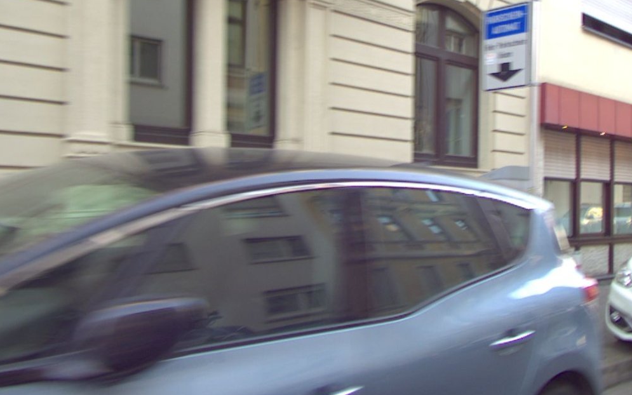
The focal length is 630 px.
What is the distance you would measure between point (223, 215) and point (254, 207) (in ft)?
0.32

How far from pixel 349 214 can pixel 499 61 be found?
4.18 metres

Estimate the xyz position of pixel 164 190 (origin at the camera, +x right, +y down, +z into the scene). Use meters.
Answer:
(-0.44, -0.02, 1.85)

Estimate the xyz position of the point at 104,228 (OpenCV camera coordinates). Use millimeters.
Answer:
(-540, 78, 1628)

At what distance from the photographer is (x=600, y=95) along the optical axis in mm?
10052

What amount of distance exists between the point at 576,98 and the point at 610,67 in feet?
5.71

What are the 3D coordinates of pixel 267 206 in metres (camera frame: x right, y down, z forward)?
(-0.15, 0.03, 1.98)

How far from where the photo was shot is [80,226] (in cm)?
151

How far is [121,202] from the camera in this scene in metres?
1.72

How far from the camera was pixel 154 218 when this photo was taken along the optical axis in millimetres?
1768

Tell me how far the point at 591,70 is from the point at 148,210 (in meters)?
10.3

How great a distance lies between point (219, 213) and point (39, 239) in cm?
51

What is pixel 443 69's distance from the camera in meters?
8.44

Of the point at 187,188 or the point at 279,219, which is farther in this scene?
the point at 279,219

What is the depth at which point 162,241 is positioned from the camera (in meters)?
3.21

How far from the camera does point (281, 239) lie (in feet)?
7.23

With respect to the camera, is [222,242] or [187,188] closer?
[187,188]

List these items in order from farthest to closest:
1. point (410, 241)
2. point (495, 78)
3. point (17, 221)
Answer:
point (495, 78) > point (410, 241) > point (17, 221)

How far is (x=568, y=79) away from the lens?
9943 mm

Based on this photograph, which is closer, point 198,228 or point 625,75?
point 198,228

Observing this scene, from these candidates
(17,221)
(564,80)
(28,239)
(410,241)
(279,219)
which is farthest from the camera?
(564,80)

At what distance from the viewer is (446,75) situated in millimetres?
8492

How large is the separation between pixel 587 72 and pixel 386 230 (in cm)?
943
